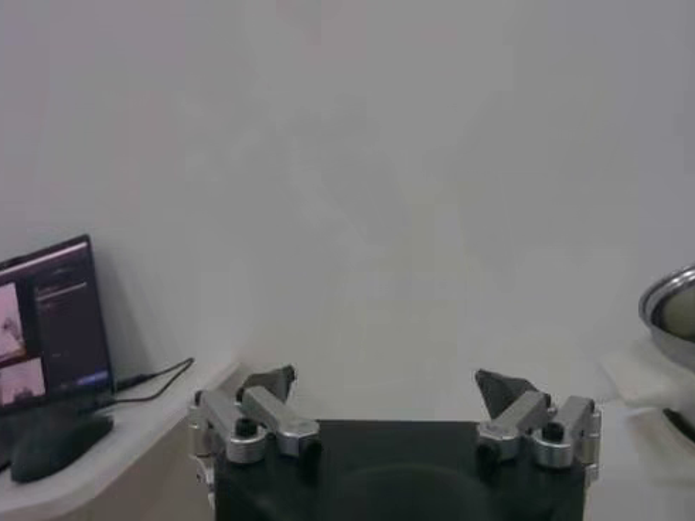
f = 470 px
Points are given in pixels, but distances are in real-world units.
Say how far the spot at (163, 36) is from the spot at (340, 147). roughly 0.315 m
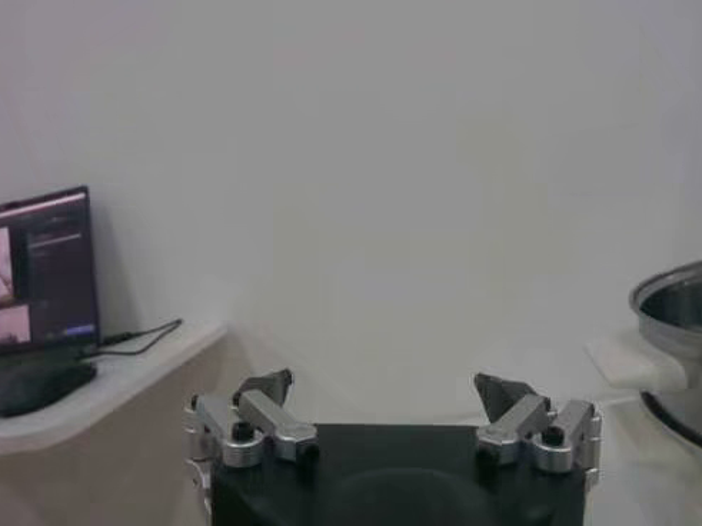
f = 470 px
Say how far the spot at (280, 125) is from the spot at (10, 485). roughly 0.780 m
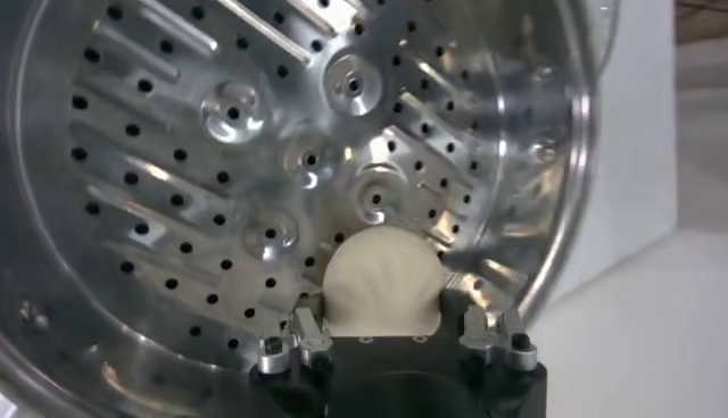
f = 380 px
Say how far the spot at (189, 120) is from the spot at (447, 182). roughly 0.166 m
